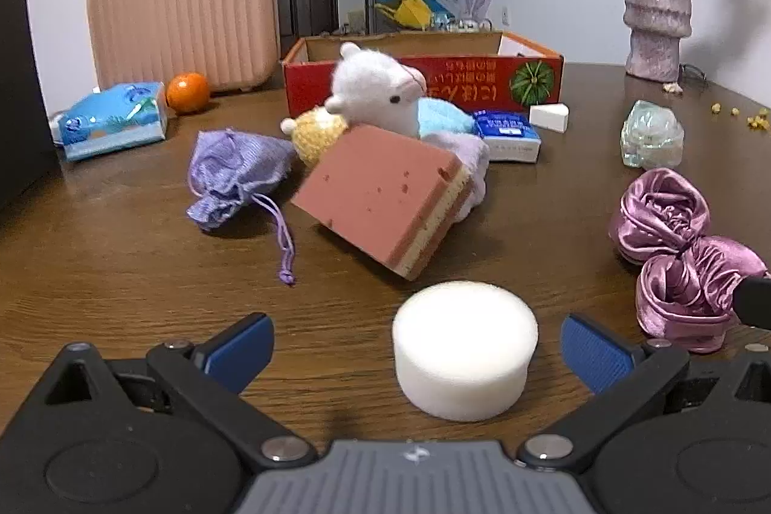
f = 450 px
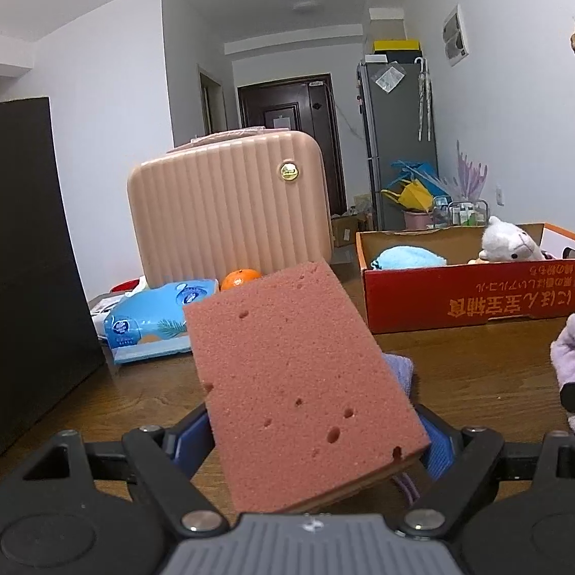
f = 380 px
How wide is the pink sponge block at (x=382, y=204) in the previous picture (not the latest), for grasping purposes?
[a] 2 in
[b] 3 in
b
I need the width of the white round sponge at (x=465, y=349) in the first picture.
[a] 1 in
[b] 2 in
b
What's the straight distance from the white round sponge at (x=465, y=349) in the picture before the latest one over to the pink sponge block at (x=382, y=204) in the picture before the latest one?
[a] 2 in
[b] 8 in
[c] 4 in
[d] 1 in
c
